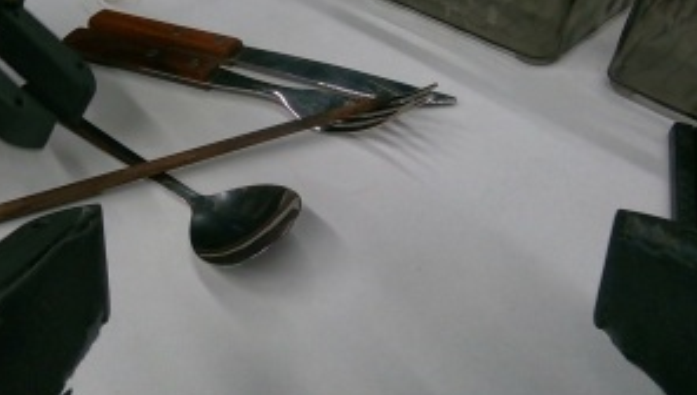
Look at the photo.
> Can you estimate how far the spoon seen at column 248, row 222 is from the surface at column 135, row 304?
0.046 m.
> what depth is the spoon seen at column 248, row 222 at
0.164 m.
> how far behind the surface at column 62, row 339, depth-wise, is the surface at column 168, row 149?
0.141 m.
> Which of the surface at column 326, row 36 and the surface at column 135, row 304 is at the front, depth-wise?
The surface at column 135, row 304.
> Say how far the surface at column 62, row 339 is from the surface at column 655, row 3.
0.206 m.
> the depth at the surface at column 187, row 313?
0.159 m.
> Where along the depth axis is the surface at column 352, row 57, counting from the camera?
0.244 m.
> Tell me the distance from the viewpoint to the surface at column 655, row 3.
0.185 m.
